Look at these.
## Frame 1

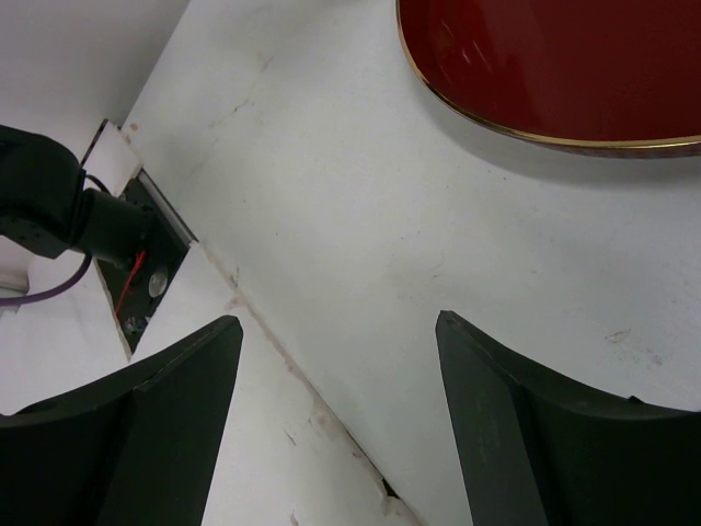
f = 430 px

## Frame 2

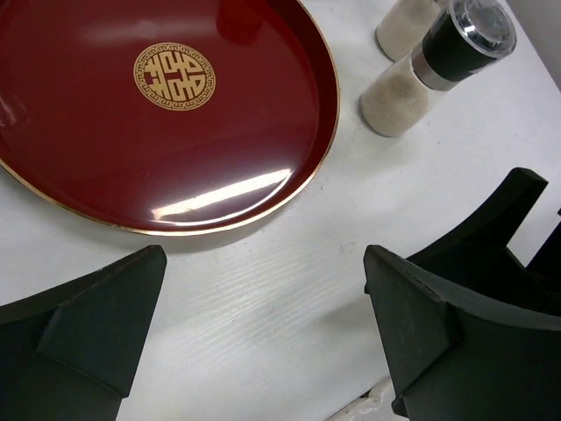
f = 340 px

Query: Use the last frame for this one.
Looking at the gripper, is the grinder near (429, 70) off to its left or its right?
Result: right
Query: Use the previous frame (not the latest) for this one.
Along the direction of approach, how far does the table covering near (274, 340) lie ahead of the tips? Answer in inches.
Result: about 2.6in
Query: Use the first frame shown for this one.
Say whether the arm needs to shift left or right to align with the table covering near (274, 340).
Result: left
